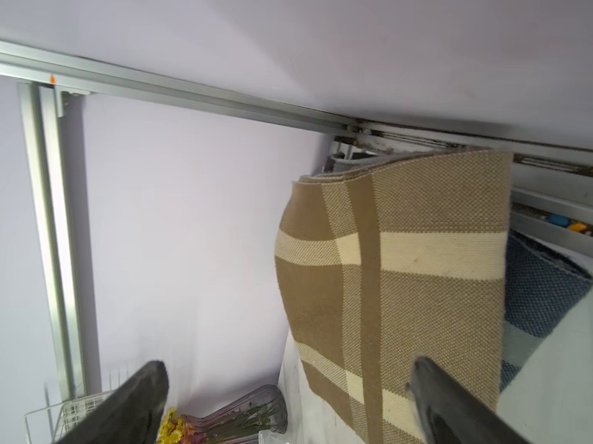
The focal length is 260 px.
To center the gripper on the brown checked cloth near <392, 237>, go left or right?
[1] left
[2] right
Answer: [2]
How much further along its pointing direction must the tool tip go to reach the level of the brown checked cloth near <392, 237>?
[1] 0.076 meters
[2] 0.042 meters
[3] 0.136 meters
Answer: [3]
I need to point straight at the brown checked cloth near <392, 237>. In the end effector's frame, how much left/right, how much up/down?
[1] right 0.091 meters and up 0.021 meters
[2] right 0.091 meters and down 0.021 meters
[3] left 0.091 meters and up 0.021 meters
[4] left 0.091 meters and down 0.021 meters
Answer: [2]
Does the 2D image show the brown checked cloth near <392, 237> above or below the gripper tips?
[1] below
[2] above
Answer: [2]
